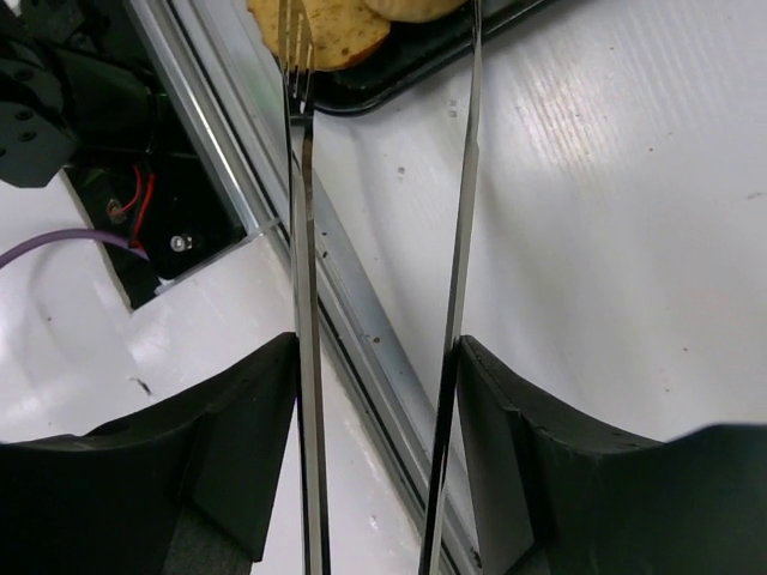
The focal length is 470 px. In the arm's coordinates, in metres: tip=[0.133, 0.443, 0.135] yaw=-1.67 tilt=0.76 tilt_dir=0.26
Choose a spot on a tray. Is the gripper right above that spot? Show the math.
Tray: pixel (416, 50)
Spot straight below the gripper: (449, 287)
Offset right in the picture ≈ -0.018 m
Offset up in the picture ≈ 0.119 m
Picture right, in the arm's axes = (cos(yaw), sin(yaw)) = (cos(-1.67), sin(-1.67)) = (-0.099, -0.995)
Picture up, in the arm's axes = (-sin(yaw), cos(yaw)) = (0.995, -0.099)
Move = offset right * picture right + offset up * picture up = -0.018 * (-0.099, -0.995) + 0.119 * (0.995, -0.099) = (0.120, 0.006) m
Goal = tip + move = (0.133, 0.443) + (0.120, 0.006) = (0.253, 0.449) m
Distance to move = sqrt(0.120^2 + 0.006^2) = 0.120 m
Lined up (within 0.02 m)? 0.120 >= 0.02, so no
